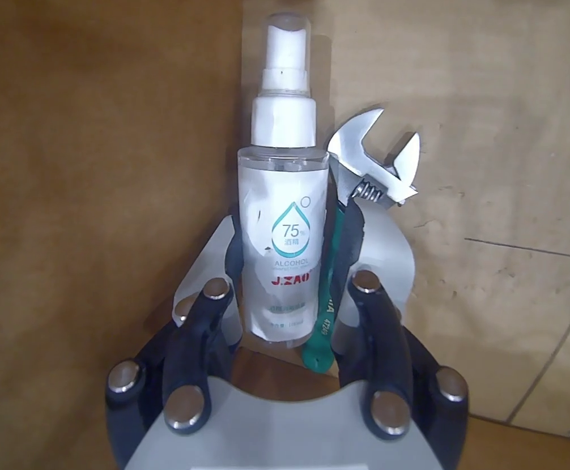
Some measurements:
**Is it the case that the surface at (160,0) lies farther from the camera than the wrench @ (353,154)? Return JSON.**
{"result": false}

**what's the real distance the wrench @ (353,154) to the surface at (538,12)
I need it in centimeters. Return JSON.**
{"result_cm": 7.9}

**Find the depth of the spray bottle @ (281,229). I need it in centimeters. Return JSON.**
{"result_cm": 10.6}

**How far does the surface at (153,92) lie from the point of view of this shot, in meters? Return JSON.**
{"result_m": 0.084}

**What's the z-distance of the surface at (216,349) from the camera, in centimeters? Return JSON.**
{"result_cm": 7.7}

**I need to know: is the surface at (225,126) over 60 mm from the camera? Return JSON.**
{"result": true}

